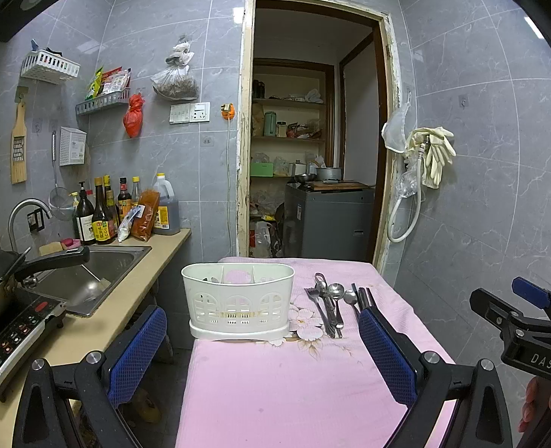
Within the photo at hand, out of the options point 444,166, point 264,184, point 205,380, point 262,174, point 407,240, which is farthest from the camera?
point 264,184

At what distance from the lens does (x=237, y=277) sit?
0.400 meters

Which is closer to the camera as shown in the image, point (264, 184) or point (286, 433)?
point (286, 433)

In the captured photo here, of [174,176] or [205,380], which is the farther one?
[174,176]

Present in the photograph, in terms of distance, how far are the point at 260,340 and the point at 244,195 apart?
68.3cm

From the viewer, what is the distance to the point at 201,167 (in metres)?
0.900

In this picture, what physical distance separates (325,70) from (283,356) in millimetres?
2368

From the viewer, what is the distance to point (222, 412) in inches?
8.88

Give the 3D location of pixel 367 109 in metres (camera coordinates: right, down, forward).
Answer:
(0.674, -0.844, 1.456)

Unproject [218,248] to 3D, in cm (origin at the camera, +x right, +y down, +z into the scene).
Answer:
(-25.0, 10.5, 99.9)

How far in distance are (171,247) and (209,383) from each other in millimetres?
572

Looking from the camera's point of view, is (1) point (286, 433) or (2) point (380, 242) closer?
(1) point (286, 433)

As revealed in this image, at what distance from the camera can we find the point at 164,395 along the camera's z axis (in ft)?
2.529

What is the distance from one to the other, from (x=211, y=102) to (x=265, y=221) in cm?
128.7

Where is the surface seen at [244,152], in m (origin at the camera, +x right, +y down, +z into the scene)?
(-0.124, -0.294, 0.923)

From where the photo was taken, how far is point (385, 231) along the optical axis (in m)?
1.069

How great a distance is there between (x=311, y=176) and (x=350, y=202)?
396mm

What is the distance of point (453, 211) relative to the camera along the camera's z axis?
2.393 feet

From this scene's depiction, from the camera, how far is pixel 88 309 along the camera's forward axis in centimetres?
35.7

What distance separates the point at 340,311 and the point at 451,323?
2.086ft

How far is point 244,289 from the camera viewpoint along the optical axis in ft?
1.104

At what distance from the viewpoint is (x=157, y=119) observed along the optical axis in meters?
0.818

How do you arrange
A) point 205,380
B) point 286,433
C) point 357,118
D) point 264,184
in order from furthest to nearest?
1. point 264,184
2. point 357,118
3. point 205,380
4. point 286,433
